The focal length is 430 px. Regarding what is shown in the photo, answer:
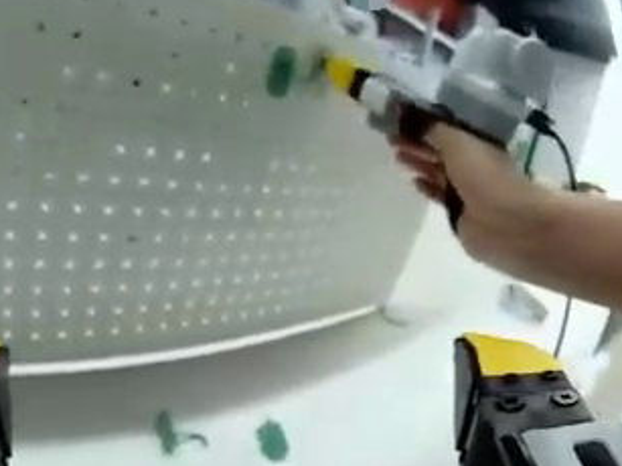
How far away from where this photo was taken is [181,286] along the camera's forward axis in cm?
40.0

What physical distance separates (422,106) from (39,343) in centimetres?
37.4

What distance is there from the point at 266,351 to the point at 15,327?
11.68 inches

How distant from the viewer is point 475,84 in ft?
0.85

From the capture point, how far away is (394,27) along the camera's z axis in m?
3.57

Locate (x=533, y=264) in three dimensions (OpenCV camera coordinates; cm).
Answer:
(15.0, 2.7, 26.1)

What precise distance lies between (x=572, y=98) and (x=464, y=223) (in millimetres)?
5299

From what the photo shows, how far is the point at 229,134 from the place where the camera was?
0.35 meters

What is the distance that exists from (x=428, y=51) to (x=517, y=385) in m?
3.93

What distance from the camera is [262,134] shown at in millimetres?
377

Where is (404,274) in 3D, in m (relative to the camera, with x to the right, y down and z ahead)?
(0.196, 0.091, 0.891)

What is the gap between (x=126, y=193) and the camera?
1.030 ft

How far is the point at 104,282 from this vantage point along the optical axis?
1.116 feet

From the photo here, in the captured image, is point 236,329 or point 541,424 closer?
point 541,424

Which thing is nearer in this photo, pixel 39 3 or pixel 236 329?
pixel 39 3

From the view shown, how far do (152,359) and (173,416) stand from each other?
0.254ft

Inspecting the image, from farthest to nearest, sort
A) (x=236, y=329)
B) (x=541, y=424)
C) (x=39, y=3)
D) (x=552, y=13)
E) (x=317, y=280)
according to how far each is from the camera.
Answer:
1. (x=552, y=13)
2. (x=317, y=280)
3. (x=236, y=329)
4. (x=39, y=3)
5. (x=541, y=424)

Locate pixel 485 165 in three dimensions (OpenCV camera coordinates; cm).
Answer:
(11.7, -3.9, 26.8)

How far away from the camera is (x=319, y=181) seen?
0.46 meters

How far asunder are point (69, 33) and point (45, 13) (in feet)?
0.07

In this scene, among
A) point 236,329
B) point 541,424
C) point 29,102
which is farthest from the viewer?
point 236,329

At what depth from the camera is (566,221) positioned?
24.3 cm

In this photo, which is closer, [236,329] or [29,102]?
[29,102]
